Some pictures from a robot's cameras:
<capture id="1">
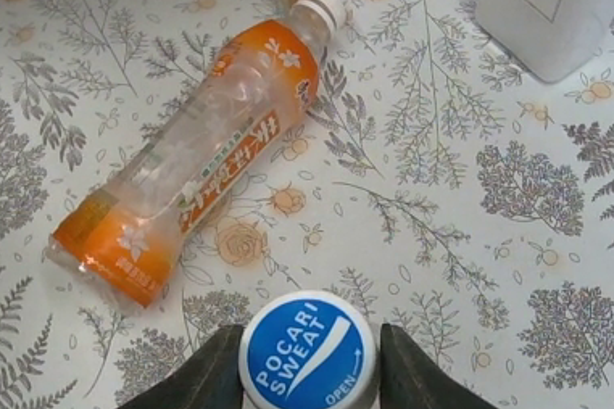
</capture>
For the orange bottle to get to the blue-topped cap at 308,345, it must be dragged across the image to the right.
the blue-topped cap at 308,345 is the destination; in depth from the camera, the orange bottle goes closer
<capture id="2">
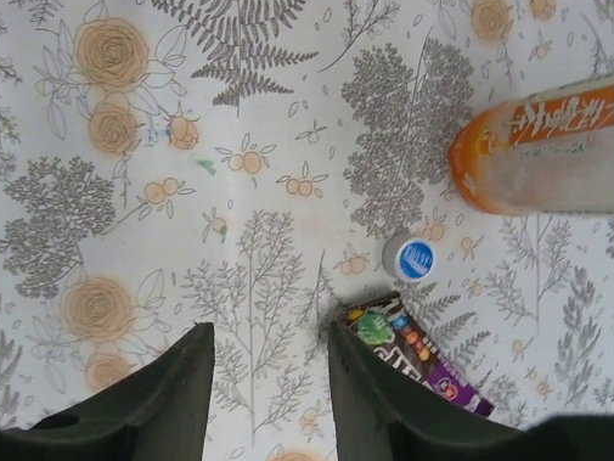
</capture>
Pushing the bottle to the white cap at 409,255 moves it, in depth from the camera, farther
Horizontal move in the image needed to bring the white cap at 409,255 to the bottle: right.
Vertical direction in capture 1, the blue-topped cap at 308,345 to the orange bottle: up.
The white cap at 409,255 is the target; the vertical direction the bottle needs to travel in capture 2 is down.
